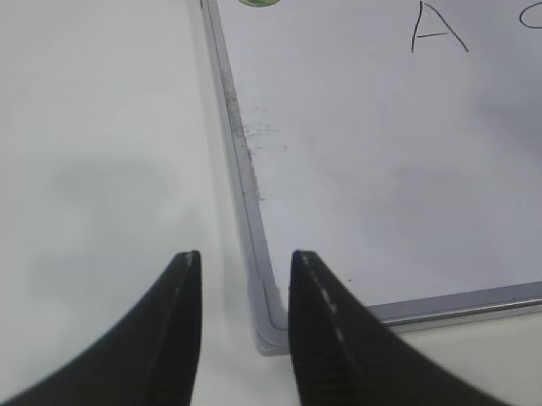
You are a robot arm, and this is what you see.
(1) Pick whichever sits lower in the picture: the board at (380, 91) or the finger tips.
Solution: the finger tips
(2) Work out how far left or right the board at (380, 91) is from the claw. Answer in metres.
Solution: 0.13 to the right
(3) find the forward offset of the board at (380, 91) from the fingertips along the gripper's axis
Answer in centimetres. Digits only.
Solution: 34
